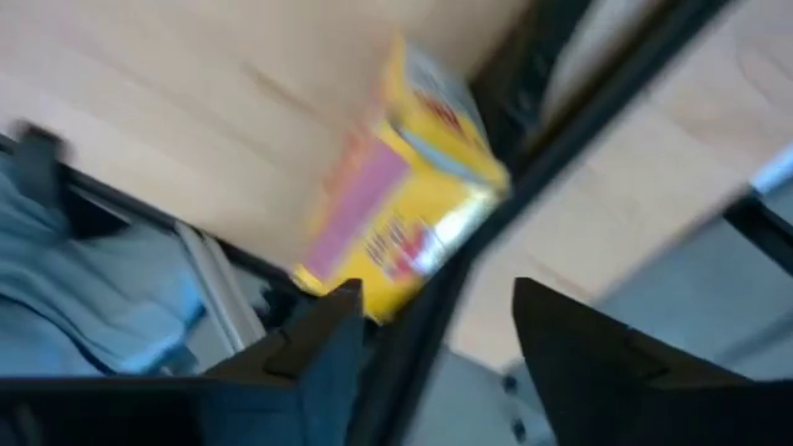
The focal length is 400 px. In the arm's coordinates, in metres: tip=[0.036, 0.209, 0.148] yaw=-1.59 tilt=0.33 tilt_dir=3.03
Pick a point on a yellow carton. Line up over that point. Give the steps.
Yellow carton: at (397, 211)
Where the gripper would land: (435, 233)
Gap right in the image ≈ -0.011 m
Gap up in the image ≈ 0.009 m
Image right, in the arm's axes = (cos(yaw), sin(yaw)) = (cos(-1.59), sin(-1.59)) = (-0.019, -1.000)
Image up, in the arm's axes = (-sin(yaw), cos(yaw)) = (1.000, -0.019)
Move = gap right × image right + gap up × image up = -0.011 × (-0.019, -1.000) + 0.009 × (1.000, -0.019) = (0.009, 0.011) m
Target = tip + move = (0.036, 0.209) + (0.009, 0.011) = (0.045, 0.220) m
Distance to move = √(0.009² + 0.011²) = 0.014 m
Already lined up (within 0.02 m)? 0.014 < 0.02, so yes
